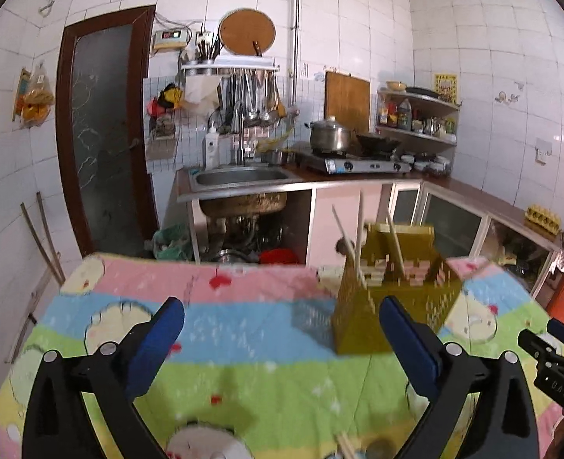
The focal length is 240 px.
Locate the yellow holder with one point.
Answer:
(393,291)

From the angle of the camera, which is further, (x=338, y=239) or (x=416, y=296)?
(x=338, y=239)

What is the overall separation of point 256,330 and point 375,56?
2197mm

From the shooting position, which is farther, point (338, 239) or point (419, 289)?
point (338, 239)

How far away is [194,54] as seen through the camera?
105.7 centimetres

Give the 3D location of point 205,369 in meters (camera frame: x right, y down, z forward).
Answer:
(-0.098, 0.179, 0.259)

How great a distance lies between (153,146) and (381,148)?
144.6 cm

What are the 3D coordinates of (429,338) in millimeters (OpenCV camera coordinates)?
(56, 41, 71)

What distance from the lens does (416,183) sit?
4.767 feet

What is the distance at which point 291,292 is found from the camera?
39.9 cm

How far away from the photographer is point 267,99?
135.4 cm

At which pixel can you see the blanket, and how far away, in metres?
(241, 357), 0.282 metres

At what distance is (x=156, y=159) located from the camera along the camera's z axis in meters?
1.282

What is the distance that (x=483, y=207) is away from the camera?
1051 mm

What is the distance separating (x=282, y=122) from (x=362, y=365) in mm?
1492

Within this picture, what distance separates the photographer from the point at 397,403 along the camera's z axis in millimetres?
211

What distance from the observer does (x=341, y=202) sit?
1.311m

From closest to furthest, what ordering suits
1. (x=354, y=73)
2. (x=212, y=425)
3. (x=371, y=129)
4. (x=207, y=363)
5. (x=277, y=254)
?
(x=212, y=425) < (x=207, y=363) < (x=277, y=254) < (x=354, y=73) < (x=371, y=129)

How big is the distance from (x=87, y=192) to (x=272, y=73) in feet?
4.647
